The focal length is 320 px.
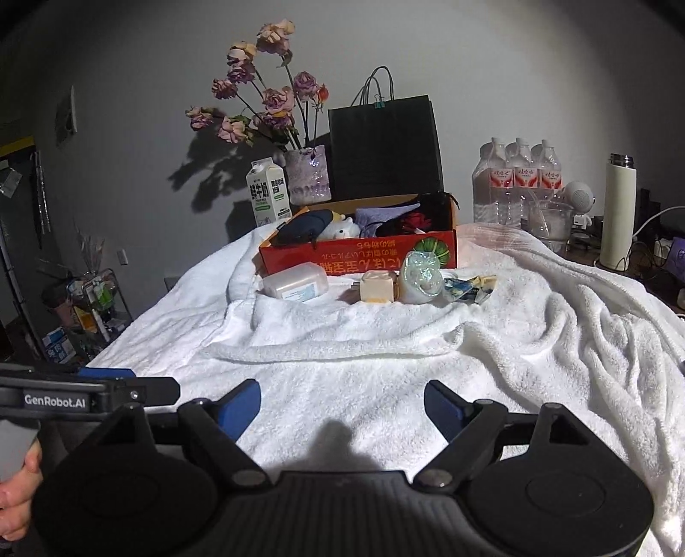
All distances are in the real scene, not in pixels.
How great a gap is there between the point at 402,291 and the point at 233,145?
0.837 m

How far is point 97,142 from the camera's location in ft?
3.657

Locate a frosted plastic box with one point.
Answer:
[296,281]

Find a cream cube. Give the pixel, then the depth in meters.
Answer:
[377, 287], 0.394 meters

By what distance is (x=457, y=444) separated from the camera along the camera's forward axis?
6.7 centimetres

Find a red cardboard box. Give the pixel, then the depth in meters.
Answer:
(360, 253), 0.477 meters

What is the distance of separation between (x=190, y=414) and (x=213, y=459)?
0.94 inches

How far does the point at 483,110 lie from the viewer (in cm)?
59.6

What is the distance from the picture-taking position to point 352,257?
48.5 cm

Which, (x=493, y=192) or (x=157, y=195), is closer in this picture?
(x=493, y=192)

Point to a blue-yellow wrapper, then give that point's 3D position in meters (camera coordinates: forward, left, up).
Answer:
(467, 287), at (0.342, -0.139, 0.023)

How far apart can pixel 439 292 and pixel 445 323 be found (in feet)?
0.204

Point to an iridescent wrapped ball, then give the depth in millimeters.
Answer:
(422, 277), 367 millimeters

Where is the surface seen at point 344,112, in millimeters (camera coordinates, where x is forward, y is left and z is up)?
(643, 0, 457)

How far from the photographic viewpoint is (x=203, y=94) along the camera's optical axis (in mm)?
827

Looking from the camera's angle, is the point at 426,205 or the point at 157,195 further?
the point at 157,195

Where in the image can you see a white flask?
(619,214)

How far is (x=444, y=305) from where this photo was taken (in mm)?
371

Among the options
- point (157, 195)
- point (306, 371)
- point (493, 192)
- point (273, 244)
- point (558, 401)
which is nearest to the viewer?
point (558, 401)

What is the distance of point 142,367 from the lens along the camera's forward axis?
0.337 meters

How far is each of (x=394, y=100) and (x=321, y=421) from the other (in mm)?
660

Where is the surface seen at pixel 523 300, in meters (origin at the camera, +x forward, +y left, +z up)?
(0.347, -0.219, 0.009)

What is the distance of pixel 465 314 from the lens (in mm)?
327
